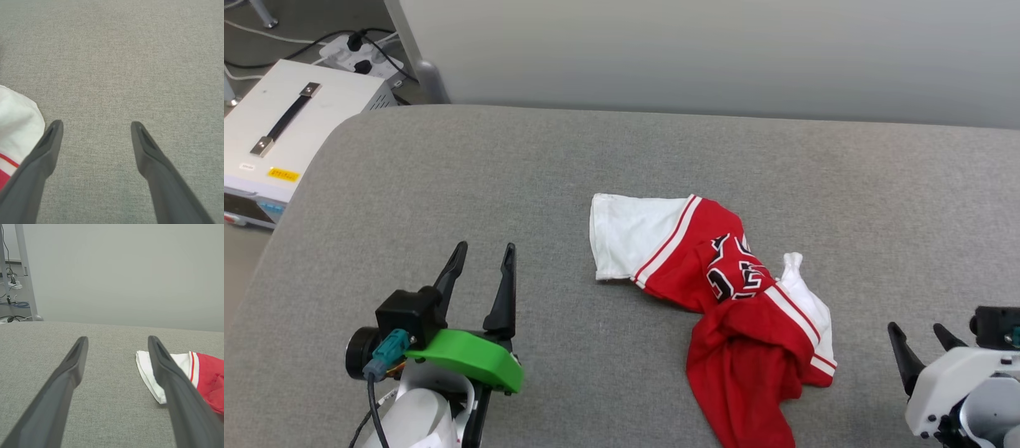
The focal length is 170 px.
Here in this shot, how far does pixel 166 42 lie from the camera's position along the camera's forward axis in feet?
0.818

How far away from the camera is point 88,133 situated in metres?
0.178

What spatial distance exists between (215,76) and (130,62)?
4.09 inches

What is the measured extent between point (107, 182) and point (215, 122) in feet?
0.431

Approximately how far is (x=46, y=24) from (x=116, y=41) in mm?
122

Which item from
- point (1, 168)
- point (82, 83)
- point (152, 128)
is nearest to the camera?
point (1, 168)

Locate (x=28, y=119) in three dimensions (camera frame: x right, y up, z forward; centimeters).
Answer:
(-8.2, -0.8, 15.9)

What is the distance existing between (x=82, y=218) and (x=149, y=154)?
0.107m

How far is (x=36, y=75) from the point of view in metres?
0.210

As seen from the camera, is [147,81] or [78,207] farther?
[147,81]

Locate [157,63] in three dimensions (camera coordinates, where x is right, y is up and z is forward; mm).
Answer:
(58, 62, 228)

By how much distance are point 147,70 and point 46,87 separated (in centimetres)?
12.8

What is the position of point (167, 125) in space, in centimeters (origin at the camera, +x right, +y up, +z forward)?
(5.8, -1.4, 18.9)

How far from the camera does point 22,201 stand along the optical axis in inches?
2.26

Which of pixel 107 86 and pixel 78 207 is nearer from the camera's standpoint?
pixel 78 207

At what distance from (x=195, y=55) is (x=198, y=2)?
0.156 m

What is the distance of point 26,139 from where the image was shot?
15.6cm

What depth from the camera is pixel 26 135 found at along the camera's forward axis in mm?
156

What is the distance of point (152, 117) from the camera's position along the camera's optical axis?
0.630ft

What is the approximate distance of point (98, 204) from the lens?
0.153 meters

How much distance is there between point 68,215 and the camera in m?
0.147

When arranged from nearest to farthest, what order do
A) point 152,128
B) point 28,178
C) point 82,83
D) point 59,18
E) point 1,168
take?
1. point 28,178
2. point 1,168
3. point 152,128
4. point 82,83
5. point 59,18

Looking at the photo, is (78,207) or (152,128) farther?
(152,128)
